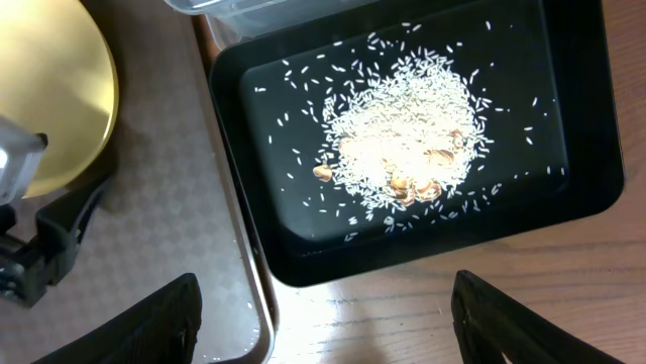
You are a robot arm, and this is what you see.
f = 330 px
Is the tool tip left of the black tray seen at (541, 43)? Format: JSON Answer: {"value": true}
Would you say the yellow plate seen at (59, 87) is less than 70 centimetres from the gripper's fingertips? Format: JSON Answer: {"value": true}
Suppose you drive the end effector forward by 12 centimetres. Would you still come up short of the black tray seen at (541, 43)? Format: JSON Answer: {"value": true}
